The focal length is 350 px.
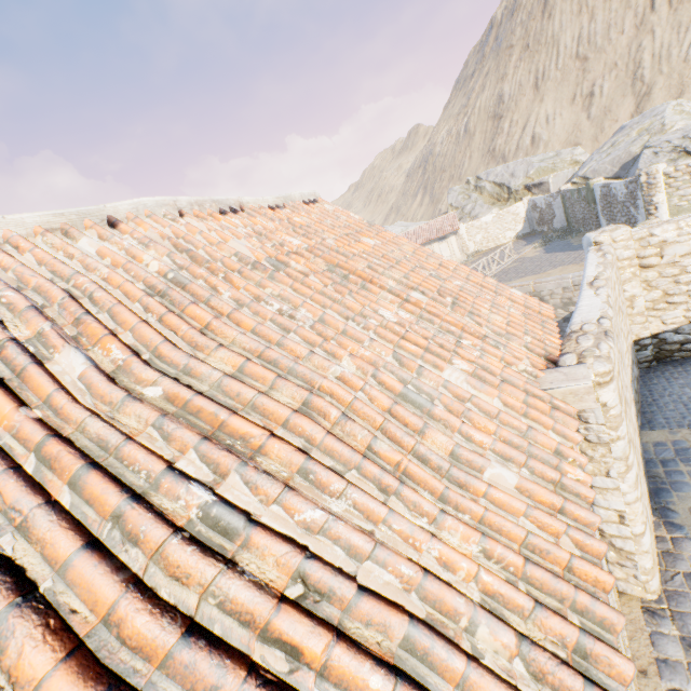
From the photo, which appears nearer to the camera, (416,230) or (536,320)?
(536,320)

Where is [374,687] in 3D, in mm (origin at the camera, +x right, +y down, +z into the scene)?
(90, 1075, 1087)

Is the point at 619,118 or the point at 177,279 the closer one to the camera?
the point at 177,279

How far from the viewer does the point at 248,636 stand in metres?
1.13

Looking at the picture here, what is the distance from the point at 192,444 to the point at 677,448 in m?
7.44

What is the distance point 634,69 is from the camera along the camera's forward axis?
1677 inches

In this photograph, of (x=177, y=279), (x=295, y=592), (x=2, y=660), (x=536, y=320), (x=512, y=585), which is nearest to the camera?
(x=2, y=660)

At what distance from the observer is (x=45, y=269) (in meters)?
2.26

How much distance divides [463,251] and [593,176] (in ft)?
33.7

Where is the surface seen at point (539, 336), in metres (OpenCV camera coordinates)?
(2.25, -0.11, 4.01)

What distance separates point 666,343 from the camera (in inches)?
301

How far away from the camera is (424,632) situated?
4.07ft

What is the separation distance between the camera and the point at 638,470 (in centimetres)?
400

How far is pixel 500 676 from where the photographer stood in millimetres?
1241

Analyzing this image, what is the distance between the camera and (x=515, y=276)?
19.7m

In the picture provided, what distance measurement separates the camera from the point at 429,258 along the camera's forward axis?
526 centimetres

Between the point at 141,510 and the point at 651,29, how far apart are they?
228 ft

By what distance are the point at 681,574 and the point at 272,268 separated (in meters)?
5.86

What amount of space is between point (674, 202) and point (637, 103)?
39465 millimetres

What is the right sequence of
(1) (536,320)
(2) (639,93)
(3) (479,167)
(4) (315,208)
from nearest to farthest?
(1) (536,320) → (4) (315,208) → (2) (639,93) → (3) (479,167)

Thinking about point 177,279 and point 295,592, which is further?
point 177,279

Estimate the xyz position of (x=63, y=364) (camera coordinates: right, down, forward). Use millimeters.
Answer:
(-1401, 94, 1715)

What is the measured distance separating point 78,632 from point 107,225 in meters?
2.97
